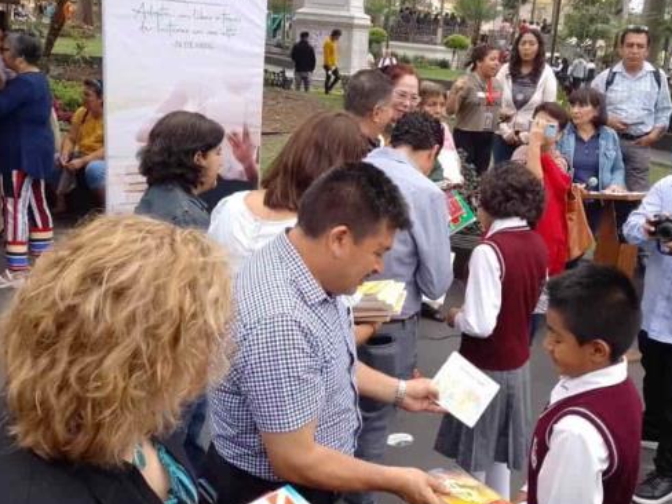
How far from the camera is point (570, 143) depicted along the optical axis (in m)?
5.08

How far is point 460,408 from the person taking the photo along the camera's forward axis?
2351mm

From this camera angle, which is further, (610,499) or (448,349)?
(448,349)

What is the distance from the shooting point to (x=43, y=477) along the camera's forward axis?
1038mm

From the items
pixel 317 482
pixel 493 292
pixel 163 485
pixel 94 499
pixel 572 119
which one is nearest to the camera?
pixel 94 499

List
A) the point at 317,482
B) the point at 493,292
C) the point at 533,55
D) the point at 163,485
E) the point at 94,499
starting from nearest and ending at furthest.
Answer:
the point at 94,499
the point at 163,485
the point at 317,482
the point at 493,292
the point at 533,55

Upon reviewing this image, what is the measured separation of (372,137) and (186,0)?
4.65 feet

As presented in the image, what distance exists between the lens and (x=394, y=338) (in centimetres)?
304

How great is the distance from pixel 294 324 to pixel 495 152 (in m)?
5.02

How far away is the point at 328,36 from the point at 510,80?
40.5ft

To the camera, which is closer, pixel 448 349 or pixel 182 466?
pixel 182 466

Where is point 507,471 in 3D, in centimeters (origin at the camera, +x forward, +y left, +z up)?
(323, -76, -98)

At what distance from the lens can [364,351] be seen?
305cm

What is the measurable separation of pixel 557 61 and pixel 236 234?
86.2ft

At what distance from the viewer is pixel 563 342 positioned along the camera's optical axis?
1.92 meters

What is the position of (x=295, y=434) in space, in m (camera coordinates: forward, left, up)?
(1.72, 0.09, -0.43)

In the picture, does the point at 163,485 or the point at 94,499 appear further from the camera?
the point at 163,485

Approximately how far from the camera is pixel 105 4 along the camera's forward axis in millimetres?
3861

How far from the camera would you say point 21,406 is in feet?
3.49

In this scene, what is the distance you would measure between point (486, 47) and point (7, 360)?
6.03 m

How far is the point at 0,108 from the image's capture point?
5.12 meters

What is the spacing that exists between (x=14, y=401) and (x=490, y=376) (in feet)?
7.40

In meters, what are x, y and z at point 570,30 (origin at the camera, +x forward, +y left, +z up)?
(41.16, -13.31, 12.53)
